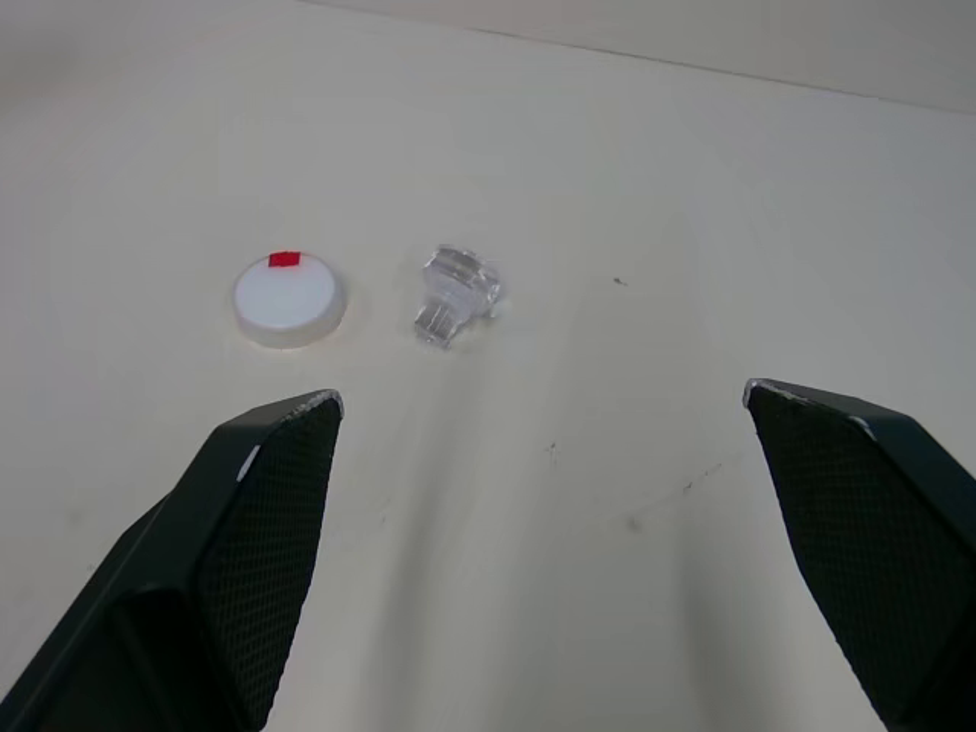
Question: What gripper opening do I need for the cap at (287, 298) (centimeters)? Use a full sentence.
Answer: Edge to edge, the cap at (287, 298) spans 4.1 centimetres.

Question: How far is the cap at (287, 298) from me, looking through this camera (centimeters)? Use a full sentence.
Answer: The range from the camera to the cap at (287, 298) is 22.4 centimetres.

